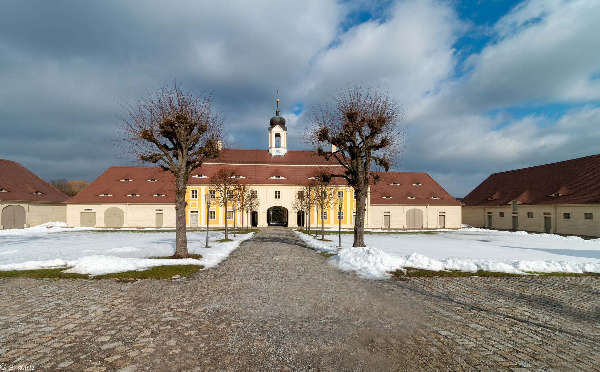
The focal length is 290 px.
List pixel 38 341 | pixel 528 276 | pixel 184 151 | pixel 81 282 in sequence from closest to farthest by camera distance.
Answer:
1. pixel 38 341
2. pixel 81 282
3. pixel 528 276
4. pixel 184 151

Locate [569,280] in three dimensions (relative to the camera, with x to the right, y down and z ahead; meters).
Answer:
(8.41, 2.95, 8.98)

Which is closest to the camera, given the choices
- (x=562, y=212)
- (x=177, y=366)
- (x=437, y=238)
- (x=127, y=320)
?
(x=177, y=366)

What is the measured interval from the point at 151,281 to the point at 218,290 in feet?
7.75

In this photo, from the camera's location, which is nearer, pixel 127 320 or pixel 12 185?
pixel 127 320

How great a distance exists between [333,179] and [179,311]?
3472cm

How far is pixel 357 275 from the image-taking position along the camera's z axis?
9.32 metres

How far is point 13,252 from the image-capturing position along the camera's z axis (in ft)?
44.6

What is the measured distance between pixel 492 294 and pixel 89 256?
12.7m

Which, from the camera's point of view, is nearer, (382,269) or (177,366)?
(177,366)

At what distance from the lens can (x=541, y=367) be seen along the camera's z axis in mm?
3730

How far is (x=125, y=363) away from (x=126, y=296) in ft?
12.0

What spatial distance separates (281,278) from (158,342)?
472cm

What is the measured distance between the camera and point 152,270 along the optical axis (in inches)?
374

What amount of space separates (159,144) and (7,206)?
33.7 meters

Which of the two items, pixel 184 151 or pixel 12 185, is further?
pixel 12 185

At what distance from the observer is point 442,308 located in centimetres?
608

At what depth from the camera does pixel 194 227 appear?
124 feet

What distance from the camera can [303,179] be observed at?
138 feet

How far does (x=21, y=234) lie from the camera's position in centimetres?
2619

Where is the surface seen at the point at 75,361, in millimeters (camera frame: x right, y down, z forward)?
(-2943, 2301, 3781)

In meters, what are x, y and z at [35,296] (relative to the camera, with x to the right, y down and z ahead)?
(-6.19, 2.58, 6.74)

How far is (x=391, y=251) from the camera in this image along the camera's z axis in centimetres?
1505
